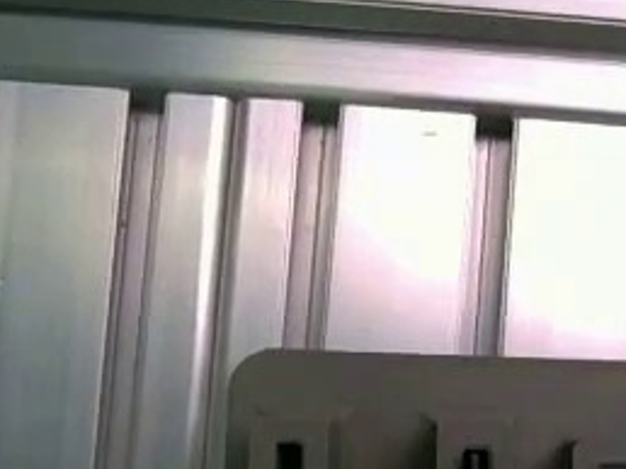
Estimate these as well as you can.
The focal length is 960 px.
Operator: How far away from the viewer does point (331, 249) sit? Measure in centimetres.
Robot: It's about 21.8 centimeters away.
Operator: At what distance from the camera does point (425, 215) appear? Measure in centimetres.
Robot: About 21.7 centimeters from the camera.
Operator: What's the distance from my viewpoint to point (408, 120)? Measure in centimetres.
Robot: Estimated at 22.2 centimeters.
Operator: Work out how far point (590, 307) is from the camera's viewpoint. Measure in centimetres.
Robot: Roughly 21.0 centimeters.
